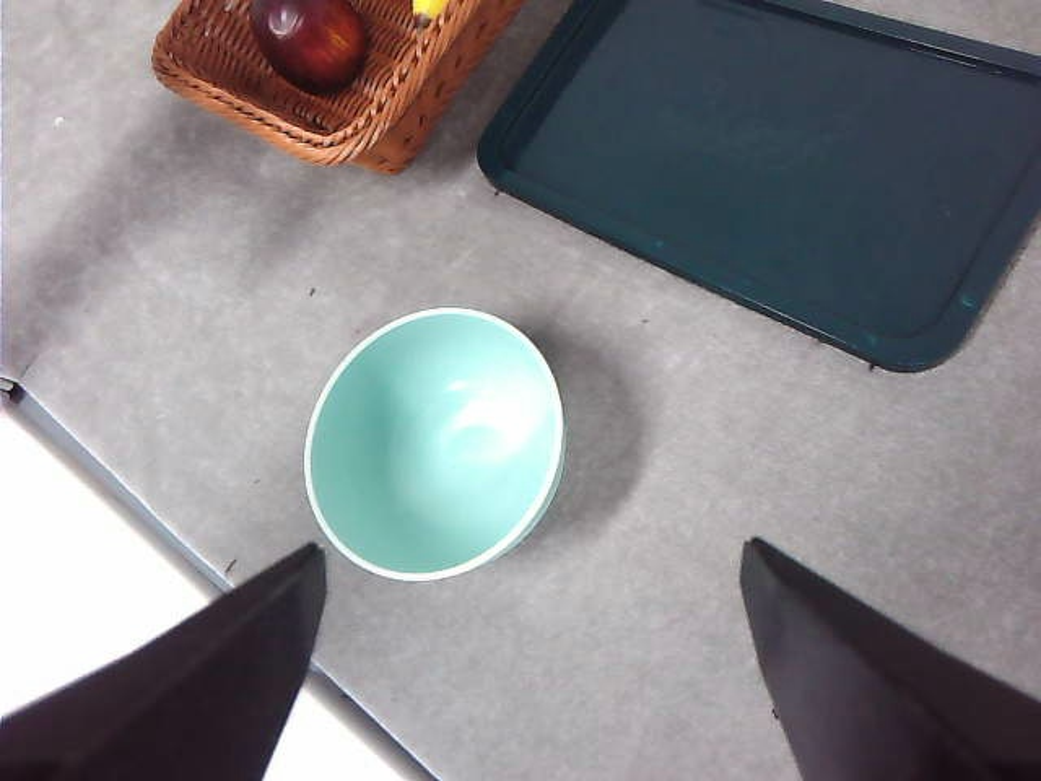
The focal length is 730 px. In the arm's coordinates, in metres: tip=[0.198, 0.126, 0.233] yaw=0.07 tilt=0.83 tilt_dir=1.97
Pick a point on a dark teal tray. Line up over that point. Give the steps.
Dark teal tray: at (781, 147)
Where the gripper would land: (701, 648)
Error right in the image ~ 0.060 m
Error up in the image ~ 0.232 m
Image right, in the arm's axes = (cos(yaw), sin(yaw)) = (cos(0.07), sin(0.07)) = (0.998, 0.070)
Image up, in the arm's axes = (-sin(yaw), cos(yaw)) = (-0.070, 0.998)
Move = error right * image right + error up * image up = 0.060 * (0.998, 0.070) + 0.232 * (-0.070, 0.998) = (0.044, 0.236) m
Target = tip + move = (0.198, 0.126) + (0.044, 0.236) = (0.242, 0.362) m
Length of the move = sqrt(0.044**2 + 0.236**2) = 0.240 m
Lined up before moving (within 0.02 m)? 0.240 >= 0.02, so no
